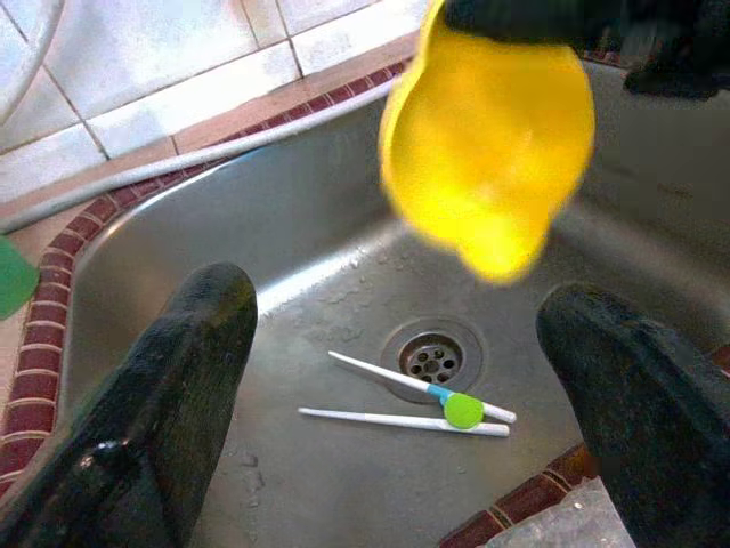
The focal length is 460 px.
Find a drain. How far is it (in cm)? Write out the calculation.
Position in the image: (437, 351)
Edges: (394, 334), (483, 366)
Apparent span = sqrt((483 - 394)**2 + (366 - 334)**2) = 95 px
Actual span ~ 7.8 cm
Depth = focal length * actual span / apparent span = 460 * 7.8 / 95 = 37.8 cm
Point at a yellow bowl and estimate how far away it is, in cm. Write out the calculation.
Position in the image: (487, 126)
Edges: (389, 99), (577, 186)
Apparent span = sqrt((577 - 389)**2 + (186 - 99)**2) = 207 px
Actual span ~ 9.3 cm
Depth = focal length * actual span / apparent span = 460 * 9.3 / 207 = 20.7 cm
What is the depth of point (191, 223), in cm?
36.2
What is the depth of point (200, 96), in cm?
40.1
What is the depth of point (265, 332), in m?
0.412
